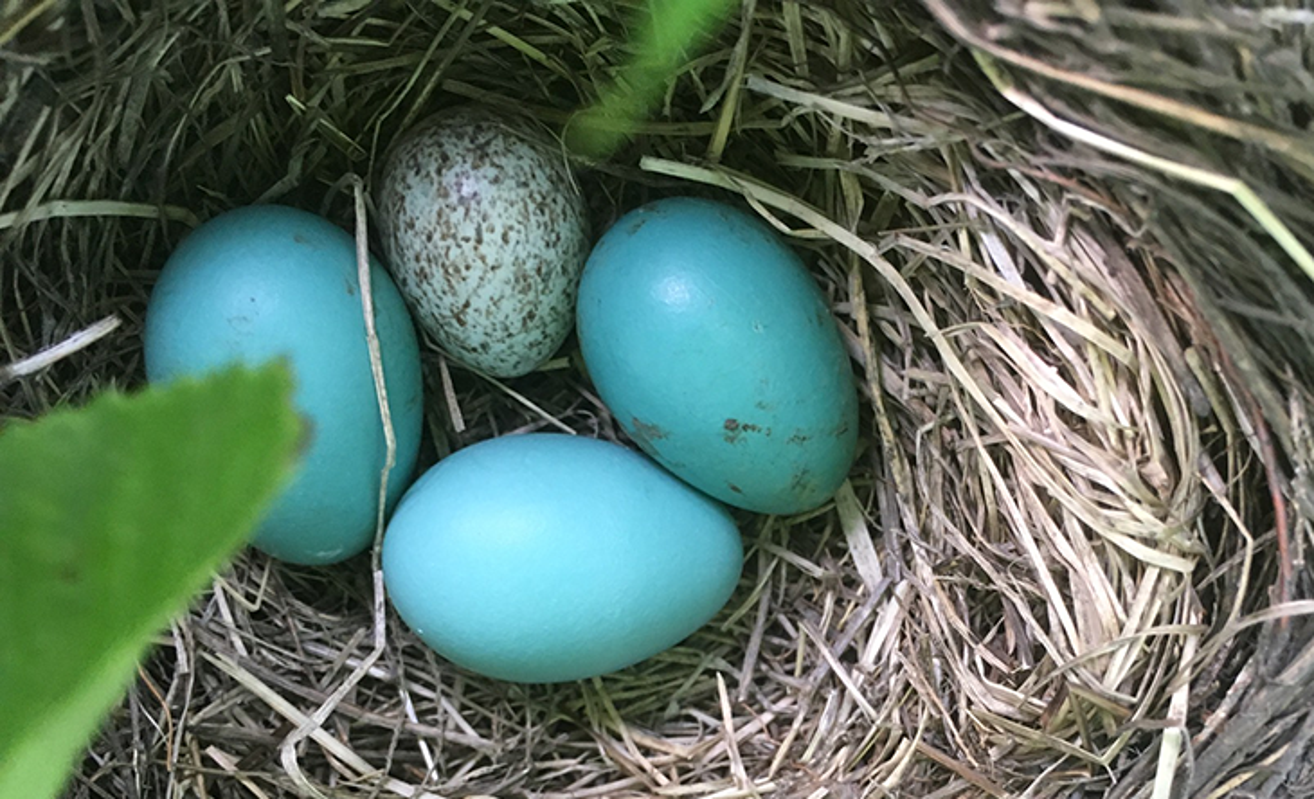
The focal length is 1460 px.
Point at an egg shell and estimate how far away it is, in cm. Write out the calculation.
Position in the image: (324, 353)
Endpoints: (227, 213), (371, 540)
Size in pixels = sqrt((371 - 227)^2 + (540 - 213)^2) = 357 px
Real size ≈ 2.8 cm
Distance from the camera = focal length * real size / size in pixels = 1460 * 2.8 / 357 = 11.5 cm
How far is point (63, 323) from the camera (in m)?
0.112
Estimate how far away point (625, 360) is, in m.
0.115
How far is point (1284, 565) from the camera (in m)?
0.096
